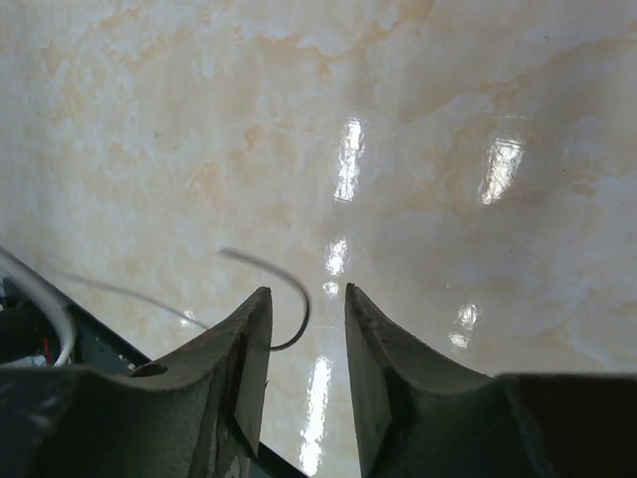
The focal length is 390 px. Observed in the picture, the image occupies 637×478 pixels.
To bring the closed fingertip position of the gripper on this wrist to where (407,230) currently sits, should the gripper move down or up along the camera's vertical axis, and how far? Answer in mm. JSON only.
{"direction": "up", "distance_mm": 26}

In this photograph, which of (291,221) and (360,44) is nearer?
(360,44)

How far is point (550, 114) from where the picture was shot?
14.1 cm

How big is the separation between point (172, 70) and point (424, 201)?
19.2cm

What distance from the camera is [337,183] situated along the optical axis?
0.200 m

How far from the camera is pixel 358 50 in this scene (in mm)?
180

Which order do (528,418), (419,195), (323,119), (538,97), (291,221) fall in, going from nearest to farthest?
(528,418), (538,97), (419,195), (323,119), (291,221)

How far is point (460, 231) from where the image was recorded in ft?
0.552

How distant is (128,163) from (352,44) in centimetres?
21.2

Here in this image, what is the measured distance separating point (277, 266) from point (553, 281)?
0.472ft

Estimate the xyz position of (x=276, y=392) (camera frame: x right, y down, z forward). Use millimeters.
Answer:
(-28, 99, 257)

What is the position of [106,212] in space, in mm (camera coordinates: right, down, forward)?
(-189, -26, 345)

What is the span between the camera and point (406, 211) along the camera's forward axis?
18.1 cm

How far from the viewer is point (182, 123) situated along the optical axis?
261mm

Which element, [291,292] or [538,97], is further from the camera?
[291,292]

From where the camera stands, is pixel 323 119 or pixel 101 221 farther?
pixel 101 221

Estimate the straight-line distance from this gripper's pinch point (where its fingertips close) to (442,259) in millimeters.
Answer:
66

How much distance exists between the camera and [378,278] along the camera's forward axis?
19.6 cm

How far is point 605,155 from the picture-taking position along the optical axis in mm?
134

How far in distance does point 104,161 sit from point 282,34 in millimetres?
211

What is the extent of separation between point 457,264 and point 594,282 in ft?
0.166

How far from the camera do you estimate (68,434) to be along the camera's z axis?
31 mm

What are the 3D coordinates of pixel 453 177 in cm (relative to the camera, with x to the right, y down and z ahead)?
(5.8, -2.8, 16.6)

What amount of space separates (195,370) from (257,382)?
42 mm

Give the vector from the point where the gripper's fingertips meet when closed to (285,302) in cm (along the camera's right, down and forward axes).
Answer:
(-1.6, 1.6, 8.7)

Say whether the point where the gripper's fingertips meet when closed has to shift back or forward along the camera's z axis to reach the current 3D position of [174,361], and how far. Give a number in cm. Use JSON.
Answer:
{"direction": "back", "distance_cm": 7.0}

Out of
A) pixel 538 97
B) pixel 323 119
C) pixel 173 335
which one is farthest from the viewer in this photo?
pixel 173 335
